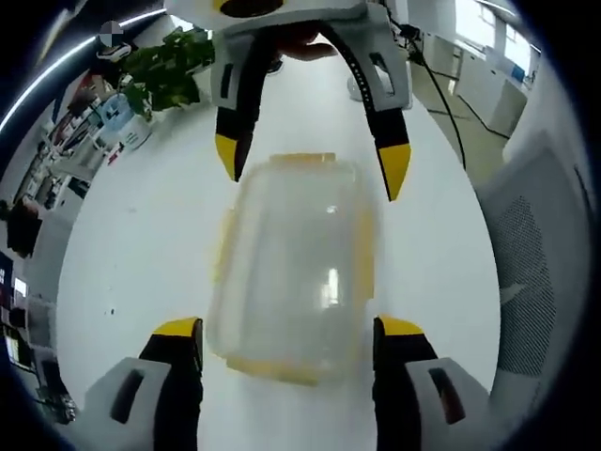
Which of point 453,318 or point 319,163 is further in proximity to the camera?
point 319,163

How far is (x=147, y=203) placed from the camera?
30.6 cm

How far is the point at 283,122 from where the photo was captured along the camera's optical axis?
32.2 cm

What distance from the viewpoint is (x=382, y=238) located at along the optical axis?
0.656 feet

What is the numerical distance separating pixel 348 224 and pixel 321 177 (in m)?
0.075

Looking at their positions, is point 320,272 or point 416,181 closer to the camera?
point 320,272

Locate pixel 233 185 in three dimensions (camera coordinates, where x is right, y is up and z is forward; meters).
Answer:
(-0.090, 0.060, 0.272)

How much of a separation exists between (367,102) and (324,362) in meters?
0.209

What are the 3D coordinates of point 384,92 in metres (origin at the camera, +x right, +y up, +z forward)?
(0.047, 0.072, 0.081)

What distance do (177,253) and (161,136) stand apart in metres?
0.417

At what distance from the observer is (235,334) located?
0.181 metres

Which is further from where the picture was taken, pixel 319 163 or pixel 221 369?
pixel 319 163

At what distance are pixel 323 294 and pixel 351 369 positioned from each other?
0.083 metres

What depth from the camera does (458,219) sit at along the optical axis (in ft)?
0.616

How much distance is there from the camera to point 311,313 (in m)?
0.180

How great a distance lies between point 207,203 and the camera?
0.268 m

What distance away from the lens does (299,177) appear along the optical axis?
256 millimetres

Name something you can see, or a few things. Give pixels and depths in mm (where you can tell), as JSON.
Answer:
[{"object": "green plant", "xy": [168, 66]}, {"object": "white table", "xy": [141, 244], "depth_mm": 264}, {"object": "black cable", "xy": [445, 101]}, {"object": "grey mesh chair", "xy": [535, 254]}, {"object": "clear plastic food container", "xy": [296, 272]}]
